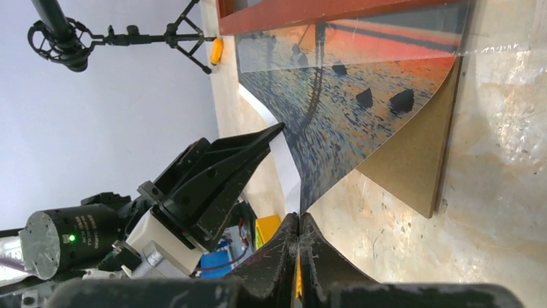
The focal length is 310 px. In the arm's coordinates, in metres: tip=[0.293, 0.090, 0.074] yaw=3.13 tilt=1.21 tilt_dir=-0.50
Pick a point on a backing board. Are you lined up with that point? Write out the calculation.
Backing board: at (416, 159)
Going straight down, the gripper lands at: (404, 195)
Gap right in the image: about 0.006 m
Gap up in the image: about 0.023 m
Image right, in the arm's axes = (cos(yaw), sin(yaw)) = (cos(3.13), sin(3.13)) = (-1.000, 0.012)
Image up, in the arm's axes = (-sin(yaw), cos(yaw)) = (-0.012, -1.000)
Move = gap right * image right + gap up * image up = 0.006 * (-1.000, 0.012) + 0.023 * (-0.012, -1.000) = (-0.006, -0.023) m
Goal = tip + move = (0.293, 0.090) + (-0.006, -0.023) = (0.287, 0.067) m
Distance to move = sqrt((-0.006)^2 + (-0.023)^2) = 0.024 m
Lined up (within 0.02 m)? 0.024 >= 0.02, so no
